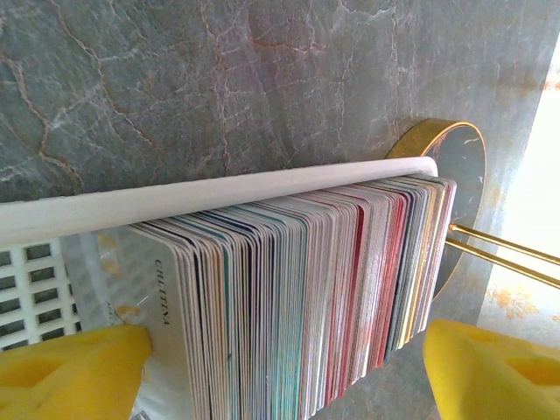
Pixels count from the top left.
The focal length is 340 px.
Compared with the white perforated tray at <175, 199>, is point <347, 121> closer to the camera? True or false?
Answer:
false
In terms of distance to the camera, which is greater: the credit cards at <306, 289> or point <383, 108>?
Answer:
point <383, 108>
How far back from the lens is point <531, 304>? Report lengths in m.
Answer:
0.464 meters
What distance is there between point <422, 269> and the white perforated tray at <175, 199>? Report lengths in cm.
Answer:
12.1 centimeters
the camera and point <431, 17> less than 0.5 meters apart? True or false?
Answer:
true
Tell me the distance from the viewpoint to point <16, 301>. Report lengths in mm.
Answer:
100 millimeters
